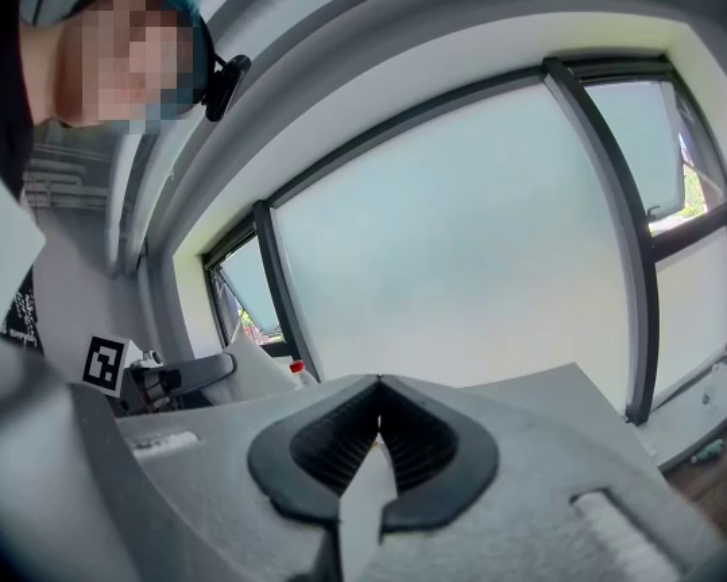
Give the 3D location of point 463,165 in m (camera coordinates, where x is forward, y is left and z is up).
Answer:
(0.679, -0.400, 0.511)

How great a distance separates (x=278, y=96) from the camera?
61.2 cm

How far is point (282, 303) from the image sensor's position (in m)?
1.091

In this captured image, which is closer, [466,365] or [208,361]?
[208,361]

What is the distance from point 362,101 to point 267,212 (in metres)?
0.802

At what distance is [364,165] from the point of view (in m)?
0.869

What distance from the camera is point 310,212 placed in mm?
1050

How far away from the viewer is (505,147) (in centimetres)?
58.6

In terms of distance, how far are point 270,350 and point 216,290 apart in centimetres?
80.6

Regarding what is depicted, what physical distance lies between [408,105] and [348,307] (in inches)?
38.10

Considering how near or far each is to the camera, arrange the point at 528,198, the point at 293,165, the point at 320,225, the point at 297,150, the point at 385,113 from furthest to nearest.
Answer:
1. the point at 320,225
2. the point at 293,165
3. the point at 297,150
4. the point at 385,113
5. the point at 528,198

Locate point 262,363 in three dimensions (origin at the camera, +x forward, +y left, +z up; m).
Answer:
(0.232, 0.123, -0.088)

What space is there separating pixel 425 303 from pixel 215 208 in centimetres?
121.0

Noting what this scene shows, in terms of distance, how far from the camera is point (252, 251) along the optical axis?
4.371 ft

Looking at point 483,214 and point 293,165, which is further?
point 293,165

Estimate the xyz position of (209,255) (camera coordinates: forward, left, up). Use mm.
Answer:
(1498, 1294, 277)

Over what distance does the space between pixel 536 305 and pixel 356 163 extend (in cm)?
101.9

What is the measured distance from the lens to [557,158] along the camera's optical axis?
1.623 ft

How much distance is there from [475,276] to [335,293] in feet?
2.207

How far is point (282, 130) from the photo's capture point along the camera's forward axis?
61.8cm

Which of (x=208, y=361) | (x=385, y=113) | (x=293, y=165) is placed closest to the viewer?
(x=208, y=361)

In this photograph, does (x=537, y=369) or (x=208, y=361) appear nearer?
(x=208, y=361)

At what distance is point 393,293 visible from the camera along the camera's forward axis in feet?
2.984
